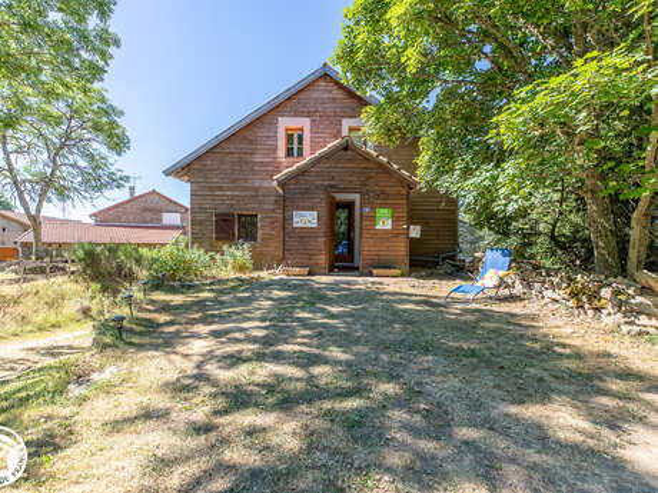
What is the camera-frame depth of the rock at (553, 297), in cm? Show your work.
Edge pixels: (543, 291), (560, 302)
Actual size across the line of sight ≈ 37.1 cm
Size in pixels = √((560 − 543)² + (302 − 291)²) = 20 px
Focal length ≈ 270 px
Depth = focal length × actual size / size in pixels = 270 × 37.1 / 20 = 500.9 cm
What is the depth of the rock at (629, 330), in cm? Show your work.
Edge pixels: (619, 328), (640, 331)
Actual size across the line of sight ≈ 29.9 cm
Size in pixels = √((640 − 619)² + (331 − 328)²) = 21 px
Depth = focal length × actual size / size in pixels = 270 × 29.9 / 21 = 384.4 cm
